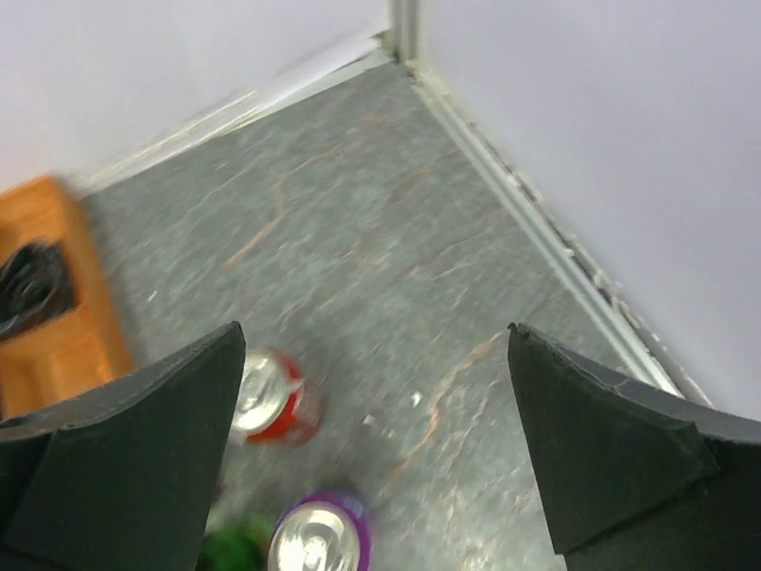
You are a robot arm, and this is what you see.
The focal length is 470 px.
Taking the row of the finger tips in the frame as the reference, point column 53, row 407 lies below it.
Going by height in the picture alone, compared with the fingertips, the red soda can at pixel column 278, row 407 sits lower.
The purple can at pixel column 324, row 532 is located 187 millimeters from the end effector's fingertips.
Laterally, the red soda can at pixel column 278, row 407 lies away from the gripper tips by 66 millimeters left.
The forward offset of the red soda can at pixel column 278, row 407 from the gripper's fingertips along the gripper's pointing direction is 53 millimeters.
